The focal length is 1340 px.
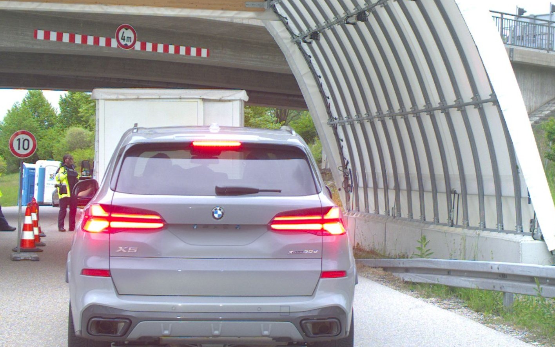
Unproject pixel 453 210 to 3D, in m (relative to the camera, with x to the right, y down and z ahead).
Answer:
(2.82, 0.59, 21.53)

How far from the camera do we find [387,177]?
971 inches

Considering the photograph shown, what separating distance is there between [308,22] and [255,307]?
698 inches

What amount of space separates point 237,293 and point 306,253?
0.52 metres

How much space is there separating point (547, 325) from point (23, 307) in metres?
5.19

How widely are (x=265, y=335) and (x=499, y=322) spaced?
203 inches

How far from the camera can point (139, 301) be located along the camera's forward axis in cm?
859

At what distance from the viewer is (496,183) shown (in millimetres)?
19069

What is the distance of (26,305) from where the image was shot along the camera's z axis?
1377cm

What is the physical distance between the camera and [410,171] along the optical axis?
2322 centimetres

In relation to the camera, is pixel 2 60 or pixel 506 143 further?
pixel 2 60

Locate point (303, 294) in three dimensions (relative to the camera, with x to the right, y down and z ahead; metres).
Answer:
(0.16, 0.77, 8.62)

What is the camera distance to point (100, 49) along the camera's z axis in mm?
38946

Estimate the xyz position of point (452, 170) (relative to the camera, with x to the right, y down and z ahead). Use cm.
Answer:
(272, -4, 2085)

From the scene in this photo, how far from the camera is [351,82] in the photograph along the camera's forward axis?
25.2m

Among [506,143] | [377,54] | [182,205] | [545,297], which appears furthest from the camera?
[377,54]

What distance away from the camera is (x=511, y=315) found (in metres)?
13.7

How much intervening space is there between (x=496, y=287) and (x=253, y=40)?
92.9 ft

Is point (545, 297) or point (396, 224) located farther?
point (396, 224)

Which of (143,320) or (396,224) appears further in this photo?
(396,224)

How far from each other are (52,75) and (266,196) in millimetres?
41493

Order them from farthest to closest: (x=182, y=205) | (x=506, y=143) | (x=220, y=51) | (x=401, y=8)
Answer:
1. (x=220, y=51)
2. (x=401, y=8)
3. (x=506, y=143)
4. (x=182, y=205)

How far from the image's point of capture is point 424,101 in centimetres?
2111
